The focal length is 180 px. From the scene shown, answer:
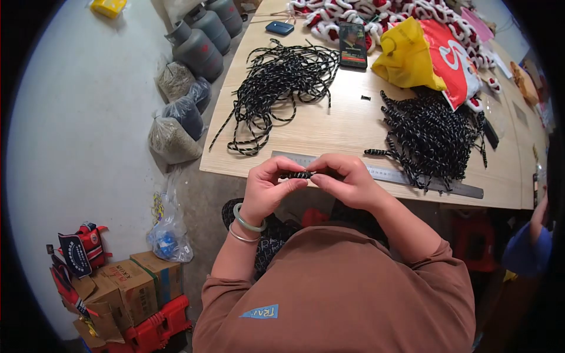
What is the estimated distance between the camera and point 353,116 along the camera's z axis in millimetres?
393

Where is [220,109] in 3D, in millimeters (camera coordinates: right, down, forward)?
(-178, -182, 467)

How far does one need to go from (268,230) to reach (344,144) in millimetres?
371

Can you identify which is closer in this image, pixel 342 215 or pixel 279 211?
pixel 342 215

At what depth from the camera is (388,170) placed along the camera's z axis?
0.353 meters

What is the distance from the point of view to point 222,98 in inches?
18.68

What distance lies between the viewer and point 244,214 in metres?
0.295

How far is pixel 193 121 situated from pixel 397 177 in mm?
1281

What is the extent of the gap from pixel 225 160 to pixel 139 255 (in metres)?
1.305

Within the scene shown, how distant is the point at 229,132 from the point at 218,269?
334mm

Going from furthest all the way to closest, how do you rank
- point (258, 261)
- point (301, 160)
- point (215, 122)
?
point (258, 261) > point (215, 122) > point (301, 160)

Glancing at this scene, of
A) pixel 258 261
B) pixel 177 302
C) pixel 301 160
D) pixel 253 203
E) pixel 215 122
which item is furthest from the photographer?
pixel 177 302

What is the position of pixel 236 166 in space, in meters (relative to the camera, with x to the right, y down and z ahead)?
(-0.115, -0.020, 0.430)

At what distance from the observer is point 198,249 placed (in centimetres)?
118.2

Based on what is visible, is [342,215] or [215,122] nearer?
[215,122]

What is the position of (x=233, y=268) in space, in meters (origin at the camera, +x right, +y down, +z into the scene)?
(-0.100, 0.189, 0.319)

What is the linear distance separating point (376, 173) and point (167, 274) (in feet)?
4.703

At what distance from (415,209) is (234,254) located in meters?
1.146

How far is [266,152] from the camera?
419mm

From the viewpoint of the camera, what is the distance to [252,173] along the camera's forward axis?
0.940ft

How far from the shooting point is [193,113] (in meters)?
1.159

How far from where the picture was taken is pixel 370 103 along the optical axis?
39.0 centimetres
